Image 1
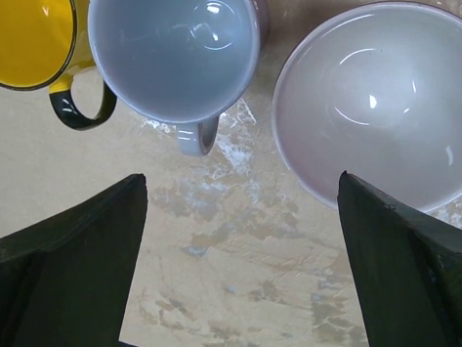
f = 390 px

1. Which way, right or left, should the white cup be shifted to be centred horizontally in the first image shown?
left
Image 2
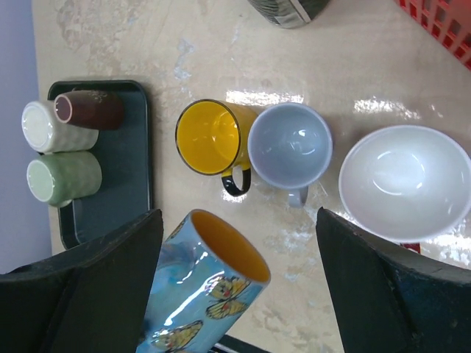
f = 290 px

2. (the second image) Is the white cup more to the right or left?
left
